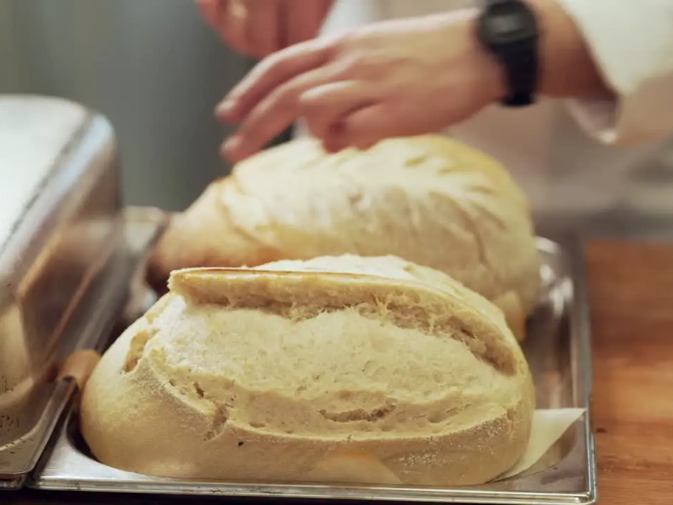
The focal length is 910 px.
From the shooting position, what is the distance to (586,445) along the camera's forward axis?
660 millimetres

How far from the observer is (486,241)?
85 cm

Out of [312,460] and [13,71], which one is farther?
[13,71]

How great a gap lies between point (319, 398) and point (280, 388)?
3cm

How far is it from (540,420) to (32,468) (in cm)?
38

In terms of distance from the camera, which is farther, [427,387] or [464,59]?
[464,59]

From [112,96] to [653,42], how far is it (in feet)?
3.28

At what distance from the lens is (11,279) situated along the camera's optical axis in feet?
2.17

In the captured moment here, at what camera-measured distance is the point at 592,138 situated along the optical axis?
1.12m

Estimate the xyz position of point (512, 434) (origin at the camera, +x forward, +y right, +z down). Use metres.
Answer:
(0.65, 0.12, 0.13)

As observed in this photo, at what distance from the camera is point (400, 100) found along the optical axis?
0.81 meters

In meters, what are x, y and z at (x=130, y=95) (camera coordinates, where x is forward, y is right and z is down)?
(1.59, -0.36, -0.27)

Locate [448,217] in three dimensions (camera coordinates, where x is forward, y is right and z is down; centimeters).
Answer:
(84, 10, -3)

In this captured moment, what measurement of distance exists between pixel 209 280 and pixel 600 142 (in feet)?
2.07

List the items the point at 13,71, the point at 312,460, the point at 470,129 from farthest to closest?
the point at 13,71, the point at 470,129, the point at 312,460

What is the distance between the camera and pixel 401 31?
829 mm

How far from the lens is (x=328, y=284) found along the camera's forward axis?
659mm

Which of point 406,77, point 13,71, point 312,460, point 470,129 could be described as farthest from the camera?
point 13,71

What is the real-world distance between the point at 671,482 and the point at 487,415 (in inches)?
6.3

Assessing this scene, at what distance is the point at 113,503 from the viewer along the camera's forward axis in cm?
64

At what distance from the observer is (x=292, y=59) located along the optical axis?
816 millimetres

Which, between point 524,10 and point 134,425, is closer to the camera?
point 134,425

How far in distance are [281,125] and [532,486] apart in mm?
380
